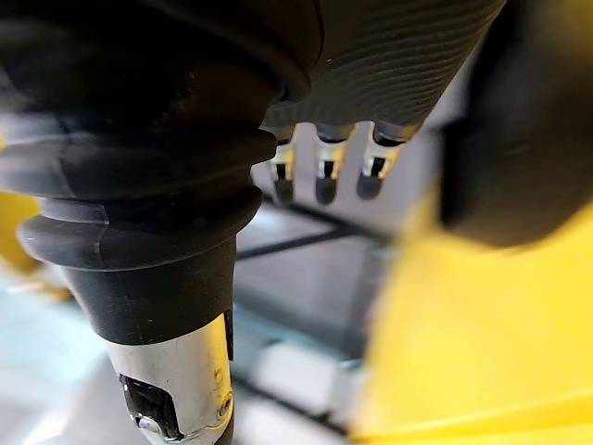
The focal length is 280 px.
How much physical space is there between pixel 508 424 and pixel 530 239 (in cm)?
11.9

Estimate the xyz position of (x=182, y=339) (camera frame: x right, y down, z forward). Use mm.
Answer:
(-28, 28, 75)

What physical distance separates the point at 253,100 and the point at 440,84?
0.174 ft

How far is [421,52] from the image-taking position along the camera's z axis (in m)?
0.06

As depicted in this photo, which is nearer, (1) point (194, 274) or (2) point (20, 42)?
(2) point (20, 42)

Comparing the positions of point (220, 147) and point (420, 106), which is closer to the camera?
point (220, 147)

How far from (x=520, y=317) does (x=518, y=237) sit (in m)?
0.05

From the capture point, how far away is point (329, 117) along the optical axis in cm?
9.2

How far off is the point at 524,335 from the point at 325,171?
16.0cm

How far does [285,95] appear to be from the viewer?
6.5 cm

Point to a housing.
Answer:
(529, 120)

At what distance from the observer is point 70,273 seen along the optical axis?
0.203ft

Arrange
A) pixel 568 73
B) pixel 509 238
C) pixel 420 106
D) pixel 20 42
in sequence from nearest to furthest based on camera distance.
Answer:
pixel 20 42 → pixel 420 106 → pixel 568 73 → pixel 509 238

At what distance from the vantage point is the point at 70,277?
0.06 meters

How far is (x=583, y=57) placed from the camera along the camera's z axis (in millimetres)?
125

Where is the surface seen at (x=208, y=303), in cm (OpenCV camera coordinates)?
(-2.1, 1.8, 7.4)

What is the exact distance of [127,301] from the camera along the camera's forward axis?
65 millimetres

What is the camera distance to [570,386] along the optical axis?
0.14m
